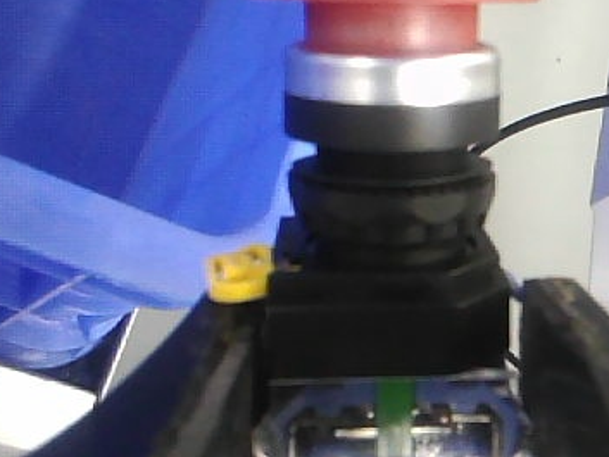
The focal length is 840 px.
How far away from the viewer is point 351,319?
10.6 centimetres

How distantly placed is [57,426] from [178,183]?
9.1cm

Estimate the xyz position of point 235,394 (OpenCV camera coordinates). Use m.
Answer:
(-0.008, 0.018, 0.098)

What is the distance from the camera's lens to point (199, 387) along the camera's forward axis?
91 mm

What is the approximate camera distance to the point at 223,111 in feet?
0.869

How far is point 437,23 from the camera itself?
9.6 cm

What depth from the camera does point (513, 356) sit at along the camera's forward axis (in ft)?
0.404

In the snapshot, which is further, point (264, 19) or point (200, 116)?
point (200, 116)

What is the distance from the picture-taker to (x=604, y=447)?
0.282 ft

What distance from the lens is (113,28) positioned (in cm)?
35.2

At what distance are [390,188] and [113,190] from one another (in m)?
0.248

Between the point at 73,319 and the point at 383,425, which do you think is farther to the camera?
the point at 73,319

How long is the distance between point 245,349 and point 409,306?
20 mm

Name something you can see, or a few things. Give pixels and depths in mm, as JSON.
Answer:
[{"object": "red push-button", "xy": [392, 0], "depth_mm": 91}, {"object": "blue crate wall", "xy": [97, 28], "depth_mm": 350}]

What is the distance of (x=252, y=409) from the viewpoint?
110 mm

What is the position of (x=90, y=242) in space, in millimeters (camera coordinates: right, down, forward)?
(-40, 2, 166)

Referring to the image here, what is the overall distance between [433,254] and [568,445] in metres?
0.027

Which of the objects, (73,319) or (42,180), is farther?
(73,319)
